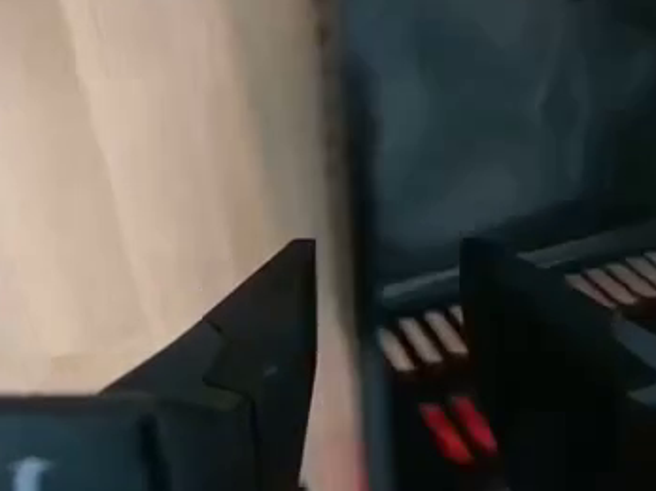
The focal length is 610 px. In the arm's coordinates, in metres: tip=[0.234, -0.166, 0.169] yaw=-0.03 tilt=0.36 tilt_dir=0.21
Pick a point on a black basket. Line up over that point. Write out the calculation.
Black basket: at (632, 36)
Where the gripper would land: (201, 111)
Error right in the picture ≈ 0.221 m
Error up in the picture ≈ 0.033 m
Picture right, in the arm's axes = (cos(yaw), sin(yaw)) = (cos(-0.03), sin(-0.03)) = (1.000, -0.030)
Picture up, in the arm's axes = (-sin(yaw), cos(yaw)) = (0.030, 1.000)
Move = error right × picture right + error up × picture up = 0.221 × (1.000, -0.030) + 0.033 × (0.030, 1.000) = (0.222, 0.026) m
Target = tip + move = (0.234, -0.166) + (0.222, 0.026) = (0.456, -0.140) m
Distance to move = √(0.222² + 0.026²) = 0.224 m
Lined up to begin with (within 0.02 m)? 0.224 ≥ 0.02, so no
